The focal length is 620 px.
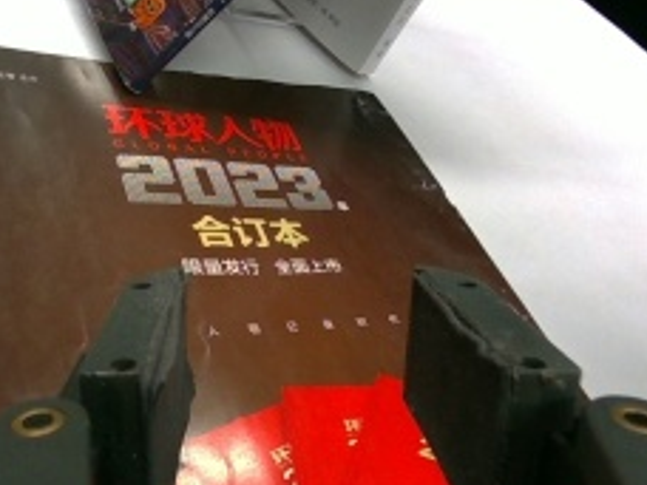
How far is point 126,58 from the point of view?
0.765ft

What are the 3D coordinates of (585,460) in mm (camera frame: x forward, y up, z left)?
(67, -23, -27)

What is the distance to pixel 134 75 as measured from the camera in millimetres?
229

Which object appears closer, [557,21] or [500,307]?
[500,307]

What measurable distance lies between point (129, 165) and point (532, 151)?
23.9 centimetres

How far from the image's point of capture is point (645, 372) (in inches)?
10.00

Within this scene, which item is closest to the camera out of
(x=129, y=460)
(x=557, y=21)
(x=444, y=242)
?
(x=129, y=460)

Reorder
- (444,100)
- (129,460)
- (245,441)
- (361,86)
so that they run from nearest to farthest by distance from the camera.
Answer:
(129,460) < (245,441) < (361,86) < (444,100)

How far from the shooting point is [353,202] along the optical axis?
242 mm

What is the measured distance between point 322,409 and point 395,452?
0.023 meters

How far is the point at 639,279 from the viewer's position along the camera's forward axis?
307 millimetres

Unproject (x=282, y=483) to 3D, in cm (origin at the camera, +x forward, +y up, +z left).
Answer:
(14.6, -5.8, 1.0)

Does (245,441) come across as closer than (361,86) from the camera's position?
Yes

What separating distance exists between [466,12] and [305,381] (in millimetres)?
397

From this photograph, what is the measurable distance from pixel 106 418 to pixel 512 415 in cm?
4.7

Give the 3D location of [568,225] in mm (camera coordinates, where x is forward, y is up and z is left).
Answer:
(314, 8, -117)

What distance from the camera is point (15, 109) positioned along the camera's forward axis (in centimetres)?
19.4

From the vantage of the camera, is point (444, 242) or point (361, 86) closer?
point (444, 242)

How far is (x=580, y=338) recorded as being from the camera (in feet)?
0.822

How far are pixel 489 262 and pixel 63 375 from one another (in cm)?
17.3

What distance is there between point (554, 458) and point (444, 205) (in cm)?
20.1

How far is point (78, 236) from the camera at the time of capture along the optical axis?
6.66 inches

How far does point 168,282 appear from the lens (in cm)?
9.9
